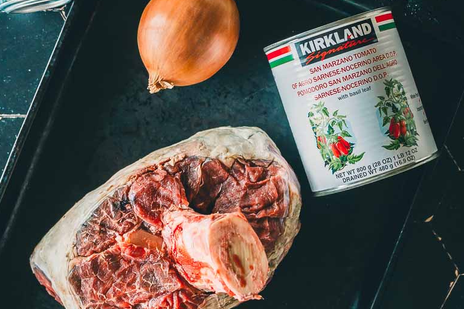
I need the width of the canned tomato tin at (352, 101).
It's about 10.3 cm across.
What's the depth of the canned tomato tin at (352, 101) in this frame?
46.9 cm, roughly.
